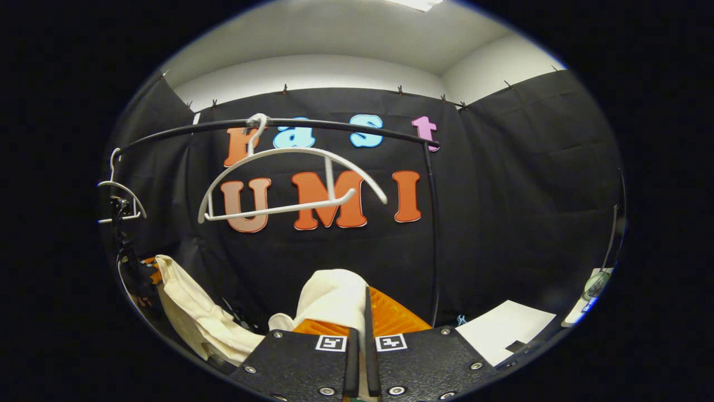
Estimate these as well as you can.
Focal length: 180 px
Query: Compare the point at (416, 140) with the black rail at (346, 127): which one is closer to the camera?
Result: The black rail at (346, 127)
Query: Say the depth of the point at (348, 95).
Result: Approx. 39.1 inches
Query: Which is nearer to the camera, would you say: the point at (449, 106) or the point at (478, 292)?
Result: The point at (478, 292)
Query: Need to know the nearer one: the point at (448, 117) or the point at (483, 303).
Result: The point at (483, 303)
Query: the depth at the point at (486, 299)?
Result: Approx. 35.4 inches
